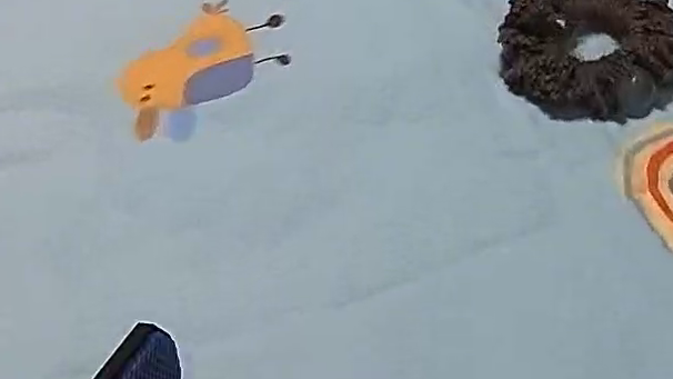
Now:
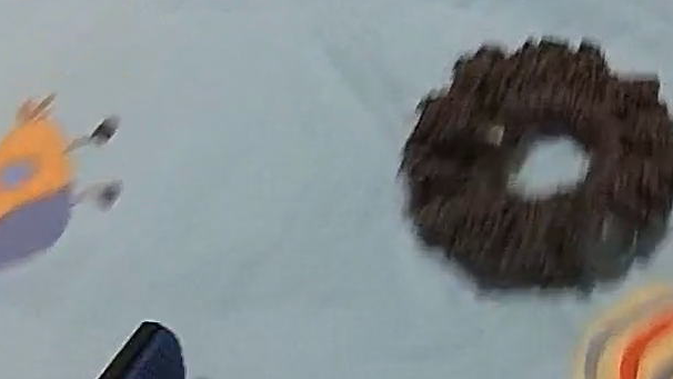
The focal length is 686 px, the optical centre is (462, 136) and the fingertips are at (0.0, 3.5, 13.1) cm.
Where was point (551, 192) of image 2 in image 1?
[598, 55]
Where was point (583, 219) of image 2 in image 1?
[619, 72]
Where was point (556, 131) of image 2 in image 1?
[600, 23]
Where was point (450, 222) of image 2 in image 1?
[533, 70]
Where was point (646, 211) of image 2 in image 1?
[662, 69]
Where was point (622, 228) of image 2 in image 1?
[646, 78]
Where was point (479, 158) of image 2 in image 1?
[549, 36]
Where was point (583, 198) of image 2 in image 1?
[619, 59]
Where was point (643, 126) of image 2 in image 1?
[658, 20]
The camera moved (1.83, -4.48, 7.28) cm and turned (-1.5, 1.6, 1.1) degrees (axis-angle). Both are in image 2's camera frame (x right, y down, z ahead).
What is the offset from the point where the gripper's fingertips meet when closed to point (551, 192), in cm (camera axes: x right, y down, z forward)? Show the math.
Match in image 1: (598, 55)
Lens distortion: small
Corrected for the turn = (598, 55) rotated by (1.5, -1.6, -1.1) degrees = (577, 35)
Disparity in y = 35 - 192 = -157 px
Pixels from centre = 35 - 136 = -101 px
Depth = (focal length * move down - pixels from centre * move ahead) / disparity = (686 * (-4.48) - (-101) * 7.28) / (-157) = (-3073.28 - (-735.28)) / (-157) = -2338 / (-157) = 14.9 cm
Right of the camera = (x - centre x) * depth / focal length = (551 - 462) * 14.9 / 686 = 1.9 cm
Down from the camera = (y - centre y) * depth / focal length = (192 - 136) * 14.9 / 686 = 1.2 cm
Offset = (right, down, depth) - fingertips = (1.9, 1.2, 14.9) - (0.0, 3.5, 13.1) = (1.9, -2.3, 1.8) cm
Between the fingers? no
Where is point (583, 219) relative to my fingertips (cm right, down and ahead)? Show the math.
Match in image 1: (619, 72)
Lens distortion: small
Corrected for the turn = (619, 72) rotated by (1.5, -1.6, -1.1) degrees = (598, 51)
Disparity in y = 51 - 219 = -168 px
Pixels from centre = 51 - 136 = -85 px
Depth = (focal length * move down - pixels from centre * move ahead) / disparity = (686 * (-4.48) - (-85) * 7.28) / (-168) = (-3073.28 - (-618.8)) / (-168) = -2454.48 / (-168) = 14.6 cm
Right of the camera = (x - centre x) * depth / focal length = (583 - 462) * 14.6 / 686 = 2.6 cm
Down from the camera = (y - centre y) * depth / focal length = (219 - 136) * 14.6 / 686 = 1.8 cm
Offset = (right, down, depth) - fingertips = (2.6, 1.8, 14.6) - (0.0, 3.5, 13.1) = (2.6, -1.7, 1.5) cm
Between the fingers? no
